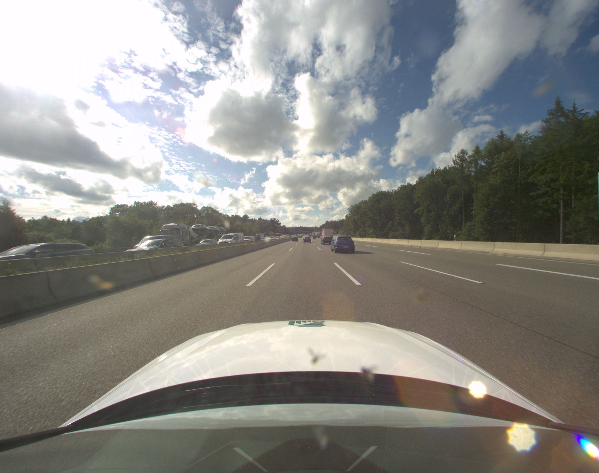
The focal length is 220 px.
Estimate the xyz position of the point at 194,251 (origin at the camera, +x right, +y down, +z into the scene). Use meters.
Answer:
(-6.52, 0.95, 13.41)

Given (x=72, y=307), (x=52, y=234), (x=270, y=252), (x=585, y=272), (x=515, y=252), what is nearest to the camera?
(x=72, y=307)

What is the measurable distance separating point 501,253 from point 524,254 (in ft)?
5.91

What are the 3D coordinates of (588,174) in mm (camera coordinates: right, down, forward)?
(46572, -9714, 36668)

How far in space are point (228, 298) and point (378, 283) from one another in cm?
452

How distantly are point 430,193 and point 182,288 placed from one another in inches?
3127

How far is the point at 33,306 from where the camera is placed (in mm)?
4964

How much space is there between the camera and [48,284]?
5.45 m

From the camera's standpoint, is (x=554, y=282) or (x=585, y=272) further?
(x=585, y=272)

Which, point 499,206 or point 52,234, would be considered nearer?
point 52,234

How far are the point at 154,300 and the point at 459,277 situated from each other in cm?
930

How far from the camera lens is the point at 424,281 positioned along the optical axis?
23.6 ft

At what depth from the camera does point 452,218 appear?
214ft

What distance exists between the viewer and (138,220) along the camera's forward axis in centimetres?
4935

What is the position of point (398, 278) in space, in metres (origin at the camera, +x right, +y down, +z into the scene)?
(3.29, 1.49, 7.76)

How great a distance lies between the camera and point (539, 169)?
122ft

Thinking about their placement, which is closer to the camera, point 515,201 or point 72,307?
point 72,307

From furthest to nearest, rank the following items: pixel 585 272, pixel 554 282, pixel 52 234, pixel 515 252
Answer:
pixel 52 234 → pixel 515 252 → pixel 585 272 → pixel 554 282

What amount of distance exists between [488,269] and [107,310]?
504 inches

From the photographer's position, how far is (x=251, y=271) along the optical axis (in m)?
9.88

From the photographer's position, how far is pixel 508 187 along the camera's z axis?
46.5m

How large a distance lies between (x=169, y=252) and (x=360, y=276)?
9.14 metres

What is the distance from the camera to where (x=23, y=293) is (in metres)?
4.95
